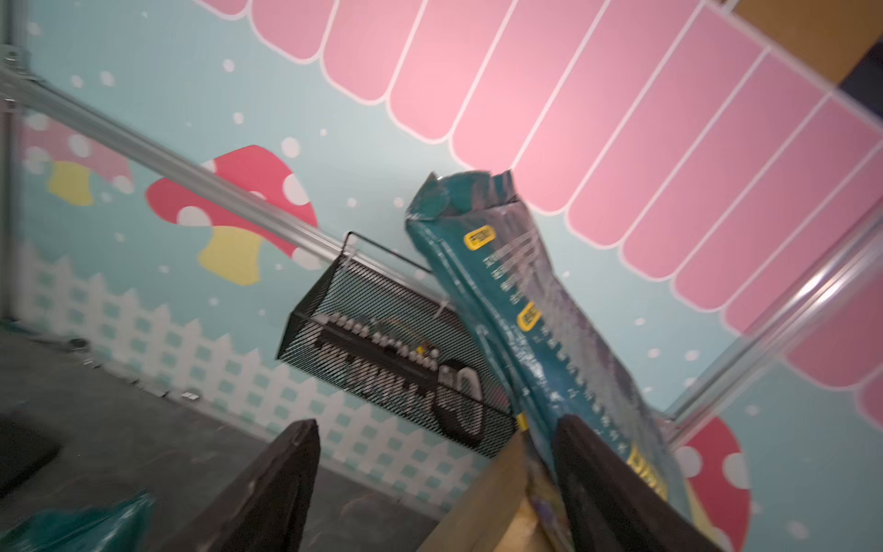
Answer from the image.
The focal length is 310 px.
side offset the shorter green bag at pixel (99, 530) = 26.6 cm left
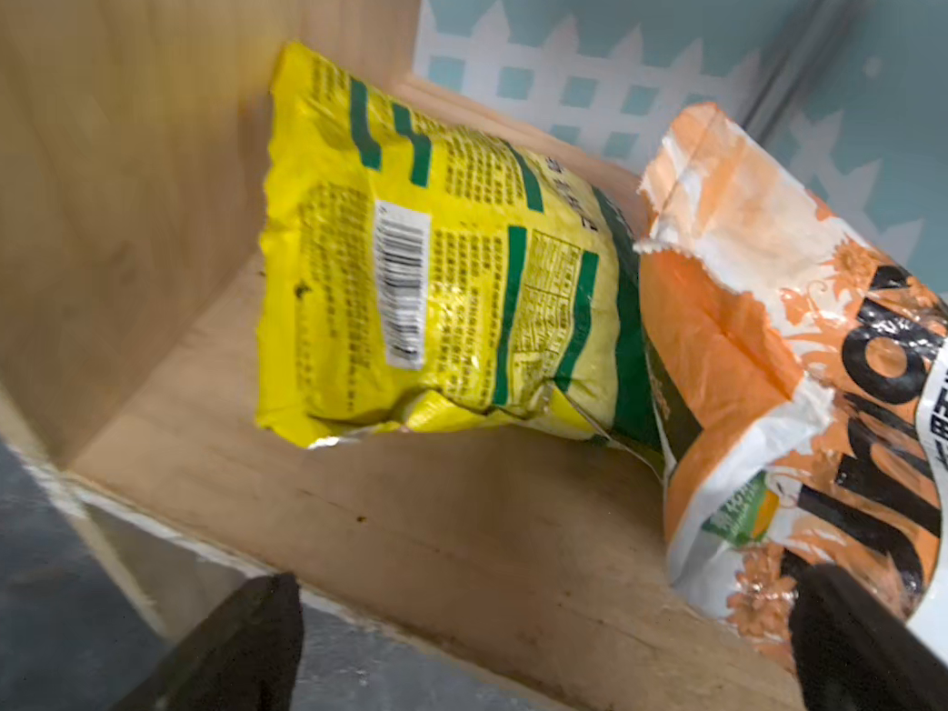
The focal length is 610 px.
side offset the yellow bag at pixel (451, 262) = 2.5 cm left
